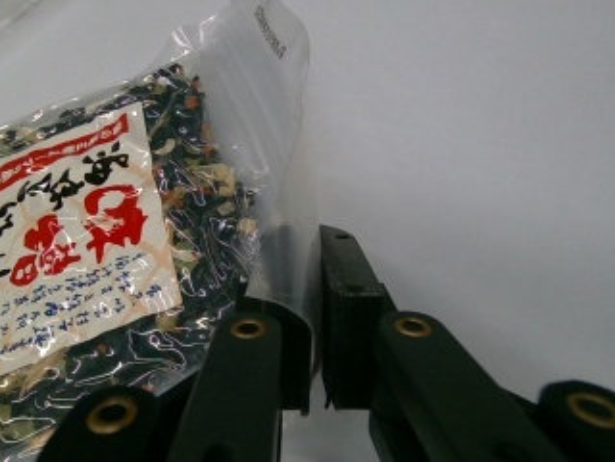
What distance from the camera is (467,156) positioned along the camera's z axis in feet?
0.473

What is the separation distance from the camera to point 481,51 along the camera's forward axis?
17.2cm

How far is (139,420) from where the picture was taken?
52 mm

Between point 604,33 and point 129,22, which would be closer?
point 604,33

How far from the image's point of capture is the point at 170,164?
0.479 ft

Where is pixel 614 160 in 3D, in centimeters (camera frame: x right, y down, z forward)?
(9.1, -2.1, 13.3)

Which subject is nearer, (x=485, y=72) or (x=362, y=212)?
(x=362, y=212)

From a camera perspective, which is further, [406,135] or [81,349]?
[406,135]

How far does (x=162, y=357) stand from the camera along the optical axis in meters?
0.105

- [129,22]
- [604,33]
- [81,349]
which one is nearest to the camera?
[81,349]

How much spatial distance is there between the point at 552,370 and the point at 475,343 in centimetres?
1.7

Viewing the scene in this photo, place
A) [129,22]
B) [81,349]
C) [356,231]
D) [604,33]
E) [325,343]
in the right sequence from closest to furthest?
[325,343], [81,349], [356,231], [604,33], [129,22]

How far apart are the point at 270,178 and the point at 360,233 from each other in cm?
3.6

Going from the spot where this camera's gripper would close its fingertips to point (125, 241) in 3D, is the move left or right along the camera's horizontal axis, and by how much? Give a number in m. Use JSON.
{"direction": "left", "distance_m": 0.057}

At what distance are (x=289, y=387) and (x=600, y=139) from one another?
0.413ft

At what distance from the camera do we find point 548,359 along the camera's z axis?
0.105 metres

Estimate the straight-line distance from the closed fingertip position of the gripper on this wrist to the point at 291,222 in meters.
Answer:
0.016

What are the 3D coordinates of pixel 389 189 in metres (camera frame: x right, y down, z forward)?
(0.027, -0.014, 0.142)

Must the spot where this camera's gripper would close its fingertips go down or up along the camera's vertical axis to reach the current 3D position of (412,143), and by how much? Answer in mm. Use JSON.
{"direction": "up", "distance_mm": 38}

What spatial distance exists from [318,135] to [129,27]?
16.9 centimetres

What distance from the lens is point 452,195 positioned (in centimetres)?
13.7

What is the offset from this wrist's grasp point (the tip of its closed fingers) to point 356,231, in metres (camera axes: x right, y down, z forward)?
(0.017, -0.006, 0.024)

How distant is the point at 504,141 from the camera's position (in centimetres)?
14.5

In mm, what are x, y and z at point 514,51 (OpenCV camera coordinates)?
(79, -70, 169)

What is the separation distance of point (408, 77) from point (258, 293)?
12.2 cm

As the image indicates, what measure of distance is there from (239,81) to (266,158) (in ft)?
0.157

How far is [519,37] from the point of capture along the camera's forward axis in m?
0.173
